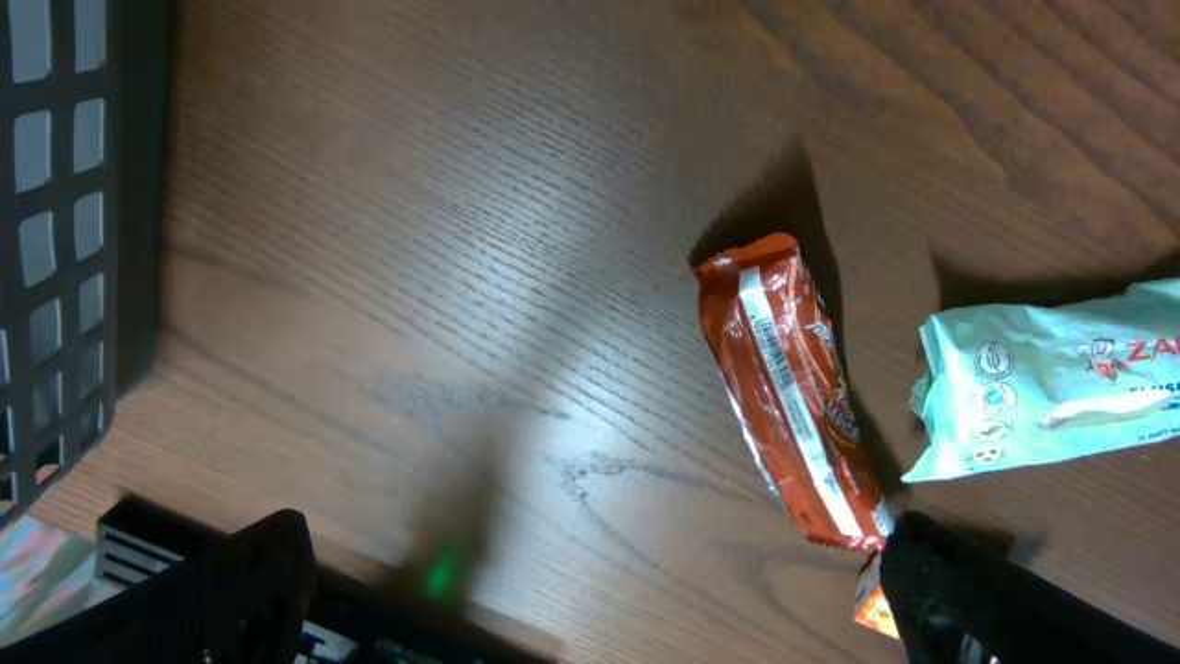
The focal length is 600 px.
[request] Can you estimate how wide the small orange packet at (764,320) actually is? No need to be exact.
[reply] 5 centimeters.
[request] How far is the small orange packet at (764,320) away from the teal packet at (1046,388)? No need to be exact.
[reply] 10 centimeters.
